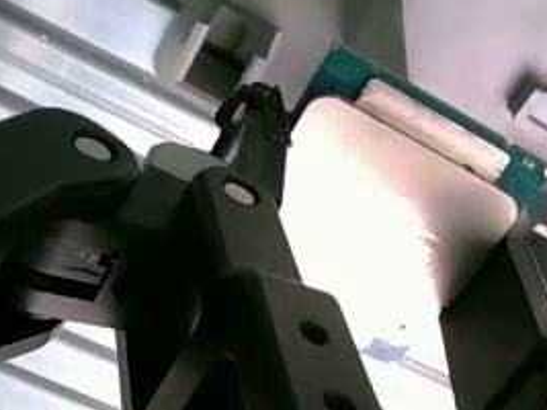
1. Would you say the cpu @ [386, 191] sits under 0.3 m away from the camera? Yes or no?
yes
2. whats closer to the camera point [230, 183] or point [304, 234]
point [230, 183]
3. For this image, determine the depth of point [472, 322]. A rough figure will do.
about 0.14 m
4. Compute the depth of point [222, 85] in camera coordinates. A rough figure will do.
about 0.34 m
